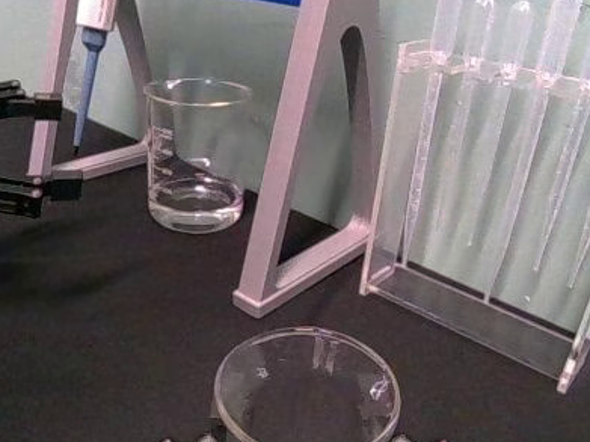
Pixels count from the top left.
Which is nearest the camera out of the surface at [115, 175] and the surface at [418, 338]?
the surface at [418, 338]
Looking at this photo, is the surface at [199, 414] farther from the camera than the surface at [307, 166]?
no
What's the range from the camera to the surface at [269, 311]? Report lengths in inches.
16.5 inches
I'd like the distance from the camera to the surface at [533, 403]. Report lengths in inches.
14.3 inches
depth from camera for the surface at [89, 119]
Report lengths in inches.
30.1 inches
